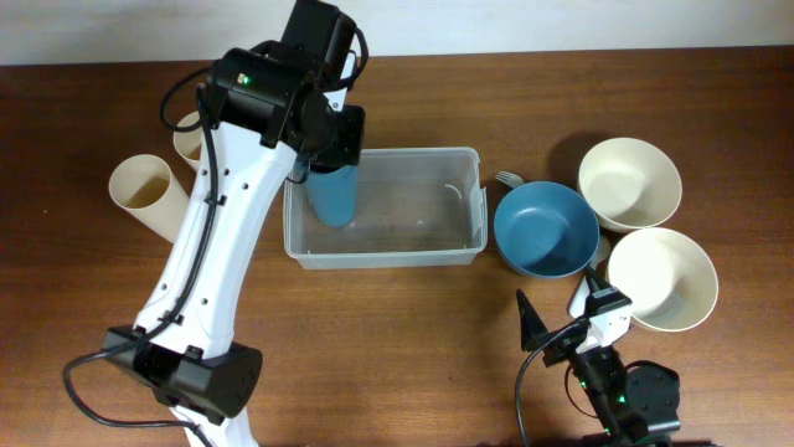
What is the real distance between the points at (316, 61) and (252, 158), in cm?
11.7
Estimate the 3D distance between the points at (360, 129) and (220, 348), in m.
0.279
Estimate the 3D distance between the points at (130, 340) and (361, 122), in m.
0.317
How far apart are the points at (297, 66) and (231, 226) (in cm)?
13.4
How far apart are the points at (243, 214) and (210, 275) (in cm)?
5.2
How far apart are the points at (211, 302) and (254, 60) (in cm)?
18.9
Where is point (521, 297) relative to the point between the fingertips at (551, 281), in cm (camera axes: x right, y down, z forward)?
-4.5, 1.9, -2.4
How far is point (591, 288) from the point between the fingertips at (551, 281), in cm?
5.6
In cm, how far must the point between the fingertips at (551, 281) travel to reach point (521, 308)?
5.8
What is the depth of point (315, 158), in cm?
61.5
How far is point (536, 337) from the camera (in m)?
0.690
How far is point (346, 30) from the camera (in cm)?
52.1
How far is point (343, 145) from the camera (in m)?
0.614
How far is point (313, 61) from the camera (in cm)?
49.1
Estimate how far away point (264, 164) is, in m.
0.432
